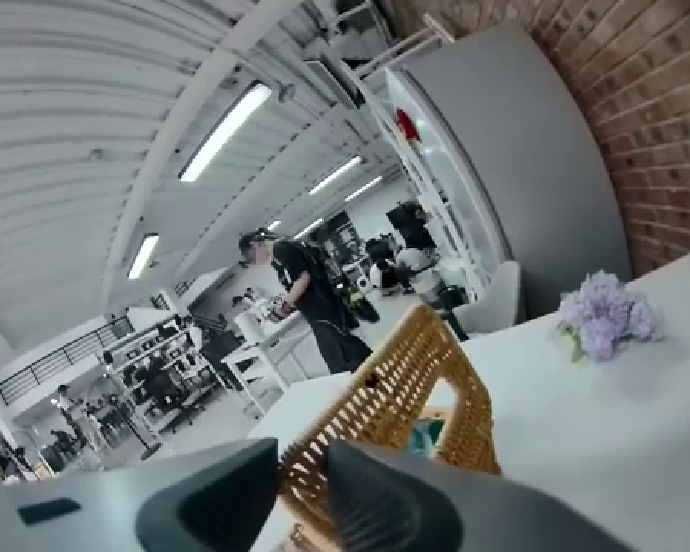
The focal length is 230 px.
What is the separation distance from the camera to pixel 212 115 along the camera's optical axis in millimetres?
1929

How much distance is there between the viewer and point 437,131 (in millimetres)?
732

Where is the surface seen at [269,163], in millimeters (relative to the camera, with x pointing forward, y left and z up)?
(3456, 1132, 1818)

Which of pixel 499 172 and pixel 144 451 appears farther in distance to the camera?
pixel 144 451

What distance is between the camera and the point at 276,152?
3.38 meters

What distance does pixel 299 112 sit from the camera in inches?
109.85

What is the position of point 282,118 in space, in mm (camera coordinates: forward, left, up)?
(2711, 712, 2042)

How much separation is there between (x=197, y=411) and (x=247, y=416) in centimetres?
176.0

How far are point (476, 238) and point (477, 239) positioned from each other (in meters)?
0.01

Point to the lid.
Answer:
(390, 381)

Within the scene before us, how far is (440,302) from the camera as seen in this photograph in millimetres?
2359

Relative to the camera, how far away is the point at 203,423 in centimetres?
248.6

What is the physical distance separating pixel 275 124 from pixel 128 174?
1836mm

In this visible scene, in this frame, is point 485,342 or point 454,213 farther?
point 454,213

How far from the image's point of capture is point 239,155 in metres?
2.86

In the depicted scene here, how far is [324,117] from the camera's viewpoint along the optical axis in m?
3.11

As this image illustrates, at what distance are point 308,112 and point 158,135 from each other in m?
1.96

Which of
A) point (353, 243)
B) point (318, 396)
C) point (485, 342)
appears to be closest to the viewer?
point (485, 342)
